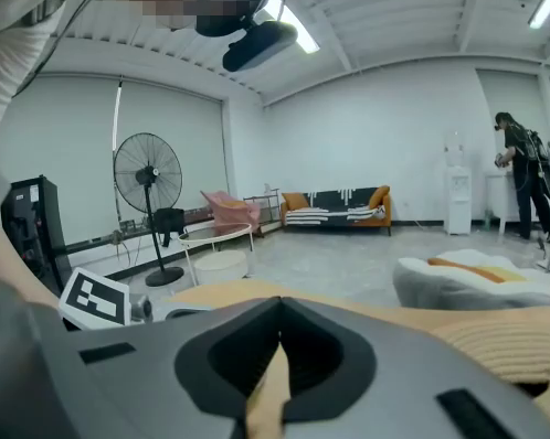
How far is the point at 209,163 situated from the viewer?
8.791 ft

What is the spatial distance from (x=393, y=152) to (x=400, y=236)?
135.5 cm

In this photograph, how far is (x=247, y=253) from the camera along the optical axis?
211.2 cm

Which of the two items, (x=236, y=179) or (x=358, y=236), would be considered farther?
(x=236, y=179)

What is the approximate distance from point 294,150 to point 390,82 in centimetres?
218.2

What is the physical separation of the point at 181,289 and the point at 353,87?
3837mm

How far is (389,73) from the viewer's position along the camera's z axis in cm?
186.7

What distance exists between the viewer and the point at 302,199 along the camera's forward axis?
3.046m

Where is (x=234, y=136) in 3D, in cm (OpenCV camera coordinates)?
(-74.4, -150.9, 279.3)

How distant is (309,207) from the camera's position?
2865 millimetres

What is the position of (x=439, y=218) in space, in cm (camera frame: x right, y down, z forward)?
(254.3, 0.8, 192.3)

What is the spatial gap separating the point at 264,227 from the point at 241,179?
985 mm

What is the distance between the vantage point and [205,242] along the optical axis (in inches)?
42.84

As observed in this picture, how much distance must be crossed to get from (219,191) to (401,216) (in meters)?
3.027

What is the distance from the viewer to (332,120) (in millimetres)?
2650

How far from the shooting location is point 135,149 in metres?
1.232

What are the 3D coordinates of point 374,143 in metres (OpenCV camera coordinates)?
(1.640, -1.249, 2.325)

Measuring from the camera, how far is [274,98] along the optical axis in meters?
3.083

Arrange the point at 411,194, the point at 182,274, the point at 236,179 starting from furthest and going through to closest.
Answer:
1. the point at 236,179
2. the point at 411,194
3. the point at 182,274

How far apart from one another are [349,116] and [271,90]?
1809 mm

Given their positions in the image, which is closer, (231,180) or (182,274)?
(182,274)

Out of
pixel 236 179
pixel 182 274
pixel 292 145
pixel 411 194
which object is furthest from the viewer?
pixel 292 145

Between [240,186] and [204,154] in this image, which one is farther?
[240,186]
